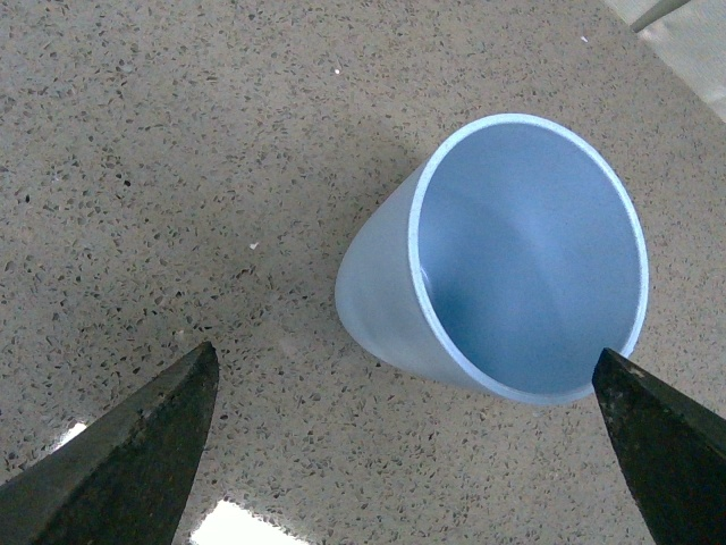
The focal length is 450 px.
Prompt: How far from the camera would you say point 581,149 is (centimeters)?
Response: about 12.6 cm

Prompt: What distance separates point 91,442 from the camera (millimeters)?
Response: about 69 mm

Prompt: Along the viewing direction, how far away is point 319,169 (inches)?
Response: about 8.3 in

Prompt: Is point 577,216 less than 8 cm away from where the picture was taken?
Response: nope

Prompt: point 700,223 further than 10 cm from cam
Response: yep

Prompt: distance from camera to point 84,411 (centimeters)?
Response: about 16.2 cm

